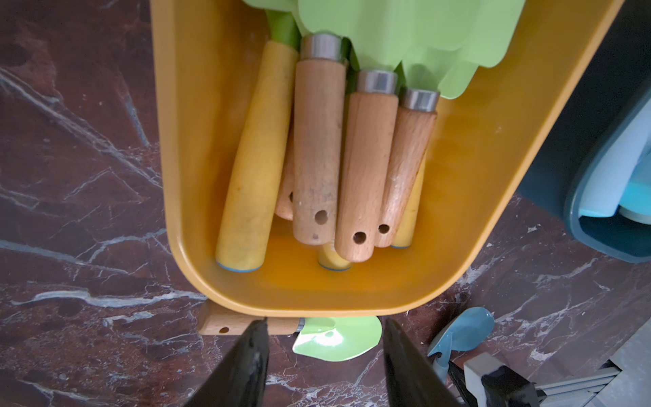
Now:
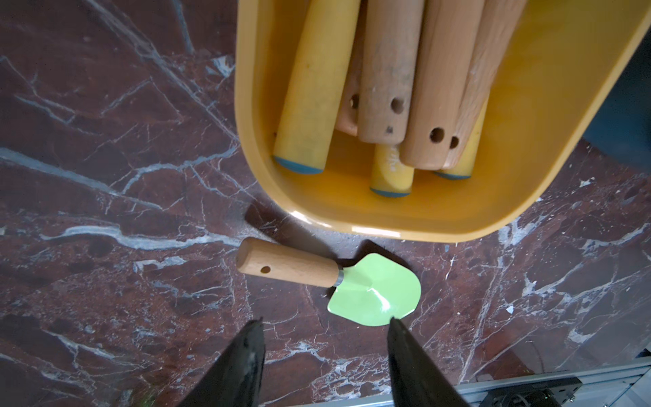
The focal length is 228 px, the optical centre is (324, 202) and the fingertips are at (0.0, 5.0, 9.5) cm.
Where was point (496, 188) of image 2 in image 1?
[434, 256]
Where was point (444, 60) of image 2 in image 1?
[360, 180]
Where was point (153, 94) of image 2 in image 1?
[112, 181]
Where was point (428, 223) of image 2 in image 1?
[372, 295]
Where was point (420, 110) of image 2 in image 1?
[345, 216]
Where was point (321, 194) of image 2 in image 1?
[264, 279]
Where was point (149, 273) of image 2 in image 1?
[118, 327]
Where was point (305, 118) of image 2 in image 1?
[238, 231]
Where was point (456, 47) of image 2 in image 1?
[370, 171]
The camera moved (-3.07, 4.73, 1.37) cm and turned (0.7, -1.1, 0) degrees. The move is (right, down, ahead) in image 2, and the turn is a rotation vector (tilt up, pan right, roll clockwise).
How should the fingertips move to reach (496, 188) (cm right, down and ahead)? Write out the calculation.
Match in image 1: (434, 256)
Lens distortion: small
Corrected for the turn = (434, 256) rotated by (-0.7, 1.1, 0) degrees = (440, 259)
Shift in y = 259 - 188 = 71 px
Pixels from centre = 259 - 202 = 57 px
Depth = (focal length × move down - pixels from centre × move ahead) / shift = (228 × 4.73 - 57 × 1.37) / 71 = (1078.44 - 78.09) / 71 = 1000.35 / 71 = 14.1 cm
Right of the camera = (x - centre x) × depth / focal length = (496 - 324) × 14.1 / 228 = 10.6 cm
Down from the camera = (y - centre y) × depth / focal length = (188 - 202) × 14.1 / 228 = -0.9 cm
From the fingertips = (right, down, depth) - fingertips = (10.6, -0.9, 14.1) - (0.0, 5.0, 9.5) = (10.6, -5.9, 4.6) cm
Between the fingers? no
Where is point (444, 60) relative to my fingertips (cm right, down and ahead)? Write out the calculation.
Match in image 1: (360, 180)
Lens distortion: small
Corrected for the turn = (360, 180) rotated by (-0.7, 1.1, 0) degrees = (364, 183)
Shift in y = 183 - 60 = 123 px
Pixels from centre = 183 - 202 = -19 px
Depth = (focal length × move down - pixels from centre × move ahead) / shift = (228 × 4.73 - (-19) × 1.37) / 123 = (1078.44 - (-26.03)) / 123 = 1104.47 / 123 = 9.0 cm
Right of the camera ≈ 4.7 cm
Down from the camera ≈ -5.3 cm
From the fingertips = (right, down, depth) - fingertips = (4.7, -5.3, 9.0) - (0.0, 5.0, 9.5) = (4.7, -10.3, -0.5) cm
Between the fingers? no
